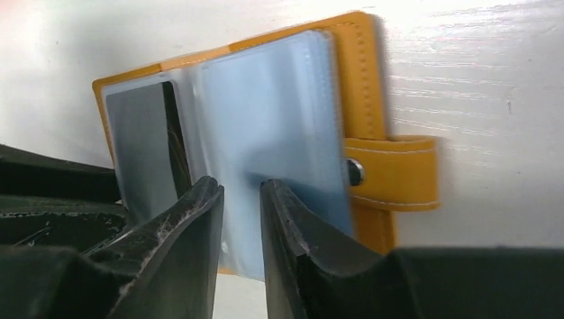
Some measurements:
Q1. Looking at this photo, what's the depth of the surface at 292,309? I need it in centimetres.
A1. 7.7

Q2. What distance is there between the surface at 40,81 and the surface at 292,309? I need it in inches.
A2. 10.1

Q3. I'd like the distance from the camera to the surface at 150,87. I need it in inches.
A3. 6.9

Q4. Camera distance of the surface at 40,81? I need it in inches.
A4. 9.9

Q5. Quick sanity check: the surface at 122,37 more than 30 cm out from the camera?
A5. Nope

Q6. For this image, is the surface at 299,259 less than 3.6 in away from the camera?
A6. Yep

